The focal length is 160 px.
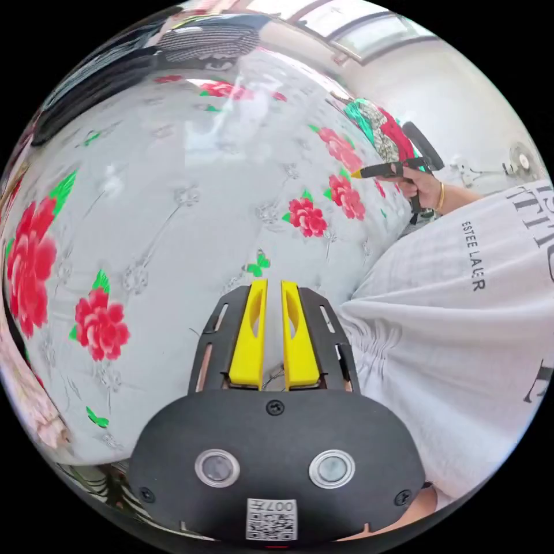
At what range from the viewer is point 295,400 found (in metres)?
0.047

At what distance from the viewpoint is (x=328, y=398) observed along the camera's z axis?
0.047 metres

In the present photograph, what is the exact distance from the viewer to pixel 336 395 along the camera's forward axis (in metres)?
0.048
